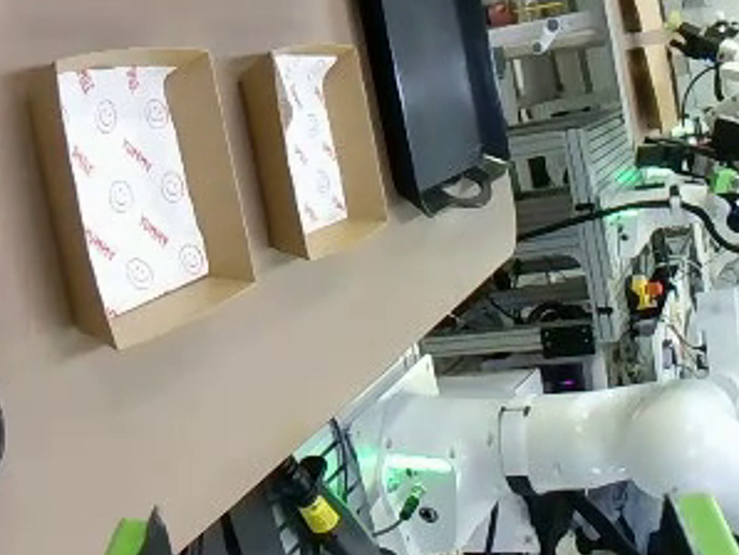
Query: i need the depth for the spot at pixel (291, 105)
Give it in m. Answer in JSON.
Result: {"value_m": 0.634}
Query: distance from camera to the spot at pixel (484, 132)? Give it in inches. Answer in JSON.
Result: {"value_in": 39.5}
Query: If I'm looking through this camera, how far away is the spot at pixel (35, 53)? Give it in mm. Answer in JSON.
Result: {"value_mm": 426}
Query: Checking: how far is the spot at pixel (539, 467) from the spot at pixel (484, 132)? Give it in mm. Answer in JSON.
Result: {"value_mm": 381}
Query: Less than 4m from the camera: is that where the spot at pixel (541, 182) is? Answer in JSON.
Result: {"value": true}
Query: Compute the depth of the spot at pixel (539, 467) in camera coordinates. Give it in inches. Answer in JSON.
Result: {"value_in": 37.8}
